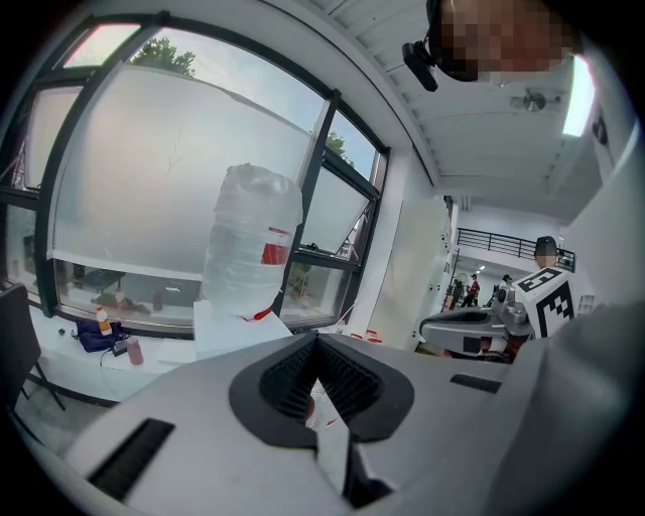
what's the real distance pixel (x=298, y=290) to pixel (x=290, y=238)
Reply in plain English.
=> Just about 38.8 in.
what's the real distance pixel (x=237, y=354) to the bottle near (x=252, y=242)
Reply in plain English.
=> Just about 12.7 in.
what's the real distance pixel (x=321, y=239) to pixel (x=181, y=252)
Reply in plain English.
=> Just about 42.0 in.
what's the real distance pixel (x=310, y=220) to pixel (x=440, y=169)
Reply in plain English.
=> Just about 101.3 in.
